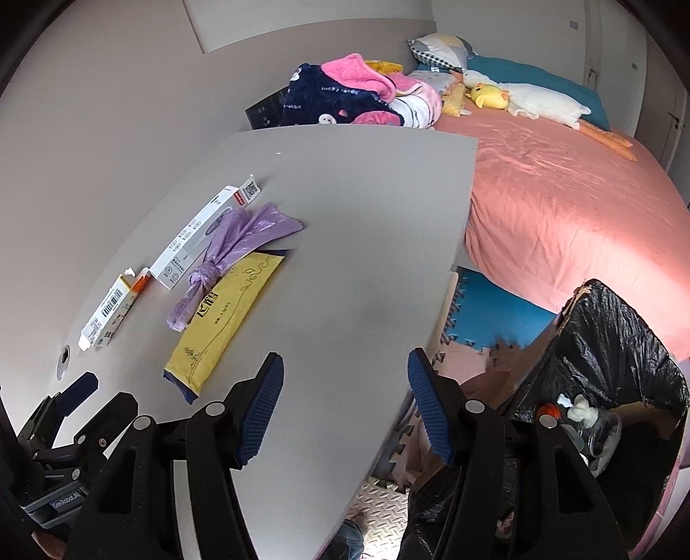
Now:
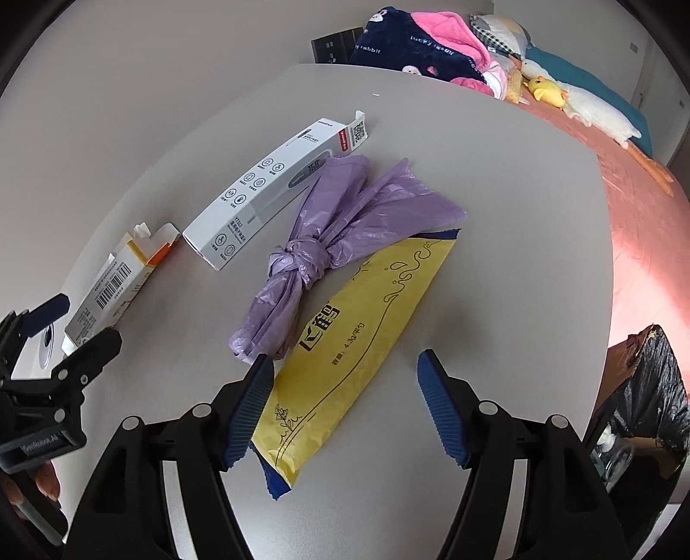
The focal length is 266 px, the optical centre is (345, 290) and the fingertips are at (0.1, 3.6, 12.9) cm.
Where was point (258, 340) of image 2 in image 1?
[179, 315]
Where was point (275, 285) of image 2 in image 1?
[191, 289]
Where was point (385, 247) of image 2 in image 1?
[243, 257]
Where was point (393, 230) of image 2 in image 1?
[249, 246]
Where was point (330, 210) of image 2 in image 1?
[219, 245]
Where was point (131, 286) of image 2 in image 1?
[123, 303]
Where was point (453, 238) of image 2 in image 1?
[283, 255]
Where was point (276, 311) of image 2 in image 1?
[189, 300]
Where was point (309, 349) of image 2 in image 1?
[202, 316]
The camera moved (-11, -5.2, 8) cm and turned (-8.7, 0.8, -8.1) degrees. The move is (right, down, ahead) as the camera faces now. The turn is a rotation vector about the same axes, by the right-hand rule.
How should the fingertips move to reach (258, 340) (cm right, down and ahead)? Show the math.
Match in image 1: (179, 315)
Lens distortion: noticeable, but triangulation still works here
Without the rotation = (179, 315) rotated by (8.7, -0.8, 8.1) degrees = (174, 250)
Shift in y = 250 - 340 = -90 px
Pixels from centre = 250 - 290 = -40 px
Depth = (focal length * move down - pixels from centre * move ahead) / shift = (266 * (-5.2) - (-40) * 8) / (-90) = (-1383.2 - (-320)) / (-90) = -1063.2 / (-90) = 11.8 cm
Right of the camera ≈ -4.1 cm
Down from the camera ≈ 2.3 cm
From the fingertips = (right, down, depth) - fingertips = (-4.1, 2.3, 11.8) - (0.1, 3.6, 12.9) = (-4.2, -1.3, -1.1) cm
Between the fingers? maybe
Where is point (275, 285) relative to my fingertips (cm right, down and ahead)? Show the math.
Match in image 1: (191, 289)
Lens distortion: too large to triangulate
Depth by eye ≈ 13.3 cm
Right of the camera = (x - centre x) * depth / focal length = (275 - 345) * 13.3 / 266 = -3.5 cm
Down from the camera = (y - centre y) * depth / focal length = (285 - 290) * 13.3 / 266 = -0.2 cm
From the fingertips = (right, down, depth) - fingertips = (-3.5, -0.2, 13.3) - (0.1, 3.6, 12.9) = (-3.6, -3.8, 0.4) cm
Between the fingers? no
